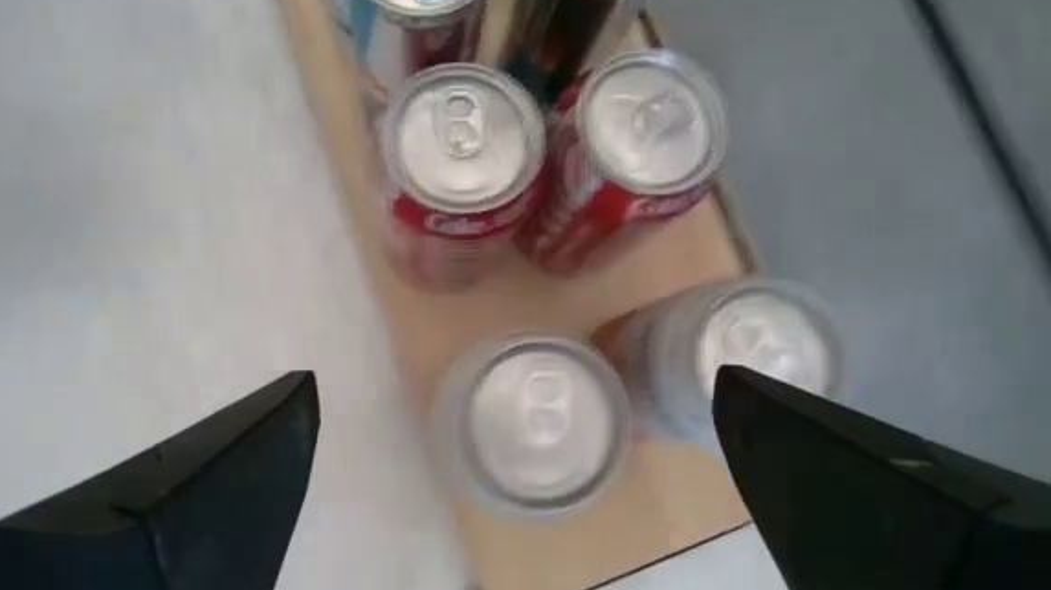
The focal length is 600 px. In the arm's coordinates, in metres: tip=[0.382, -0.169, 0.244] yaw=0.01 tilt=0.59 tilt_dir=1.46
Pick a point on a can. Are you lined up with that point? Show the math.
Can: pixel (641, 131)
Where the gripper would land: (477, 417)
Error right in the image ≈ 0.056 m
Error up in the image ≈ 0.094 m
Image right, in the arm's axes = (cos(yaw), sin(yaw)) = (cos(0.01), sin(0.01)) = (1.000, 0.010)
Image up, in the arm's axes = (-sin(yaw), cos(yaw)) = (-0.010, 1.000)
Move = error right × image right + error up × image up = 0.056 × (1.000, 0.010) + 0.094 × (-0.010, 1.000) = (0.055, 0.095) m
Goal = tip + move = (0.382, -0.169) + (0.055, 0.095) = (0.437, -0.074) m
Length of the move = √(0.055² + 0.095²) = 0.110 m
Lined up (within 0.02 m)? 0.110 ≥ 0.02, so no
